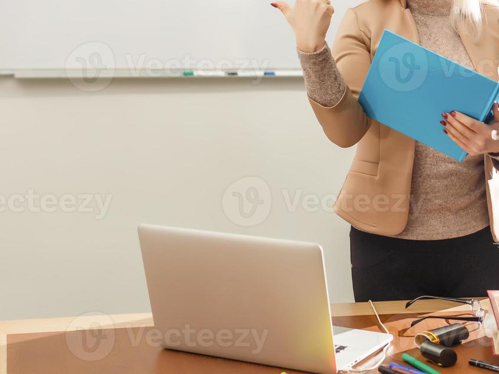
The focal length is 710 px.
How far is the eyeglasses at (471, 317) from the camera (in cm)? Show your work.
Opposite edges: (404, 307), (480, 302)
Physical size ≈ 14.3 cm
Size in the image = √((480 − 404)² + (307 − 302)²) = 76 px
Depth = focal length × physical size / size in the image = 710 × 14.3 / 76 = 133.6 cm
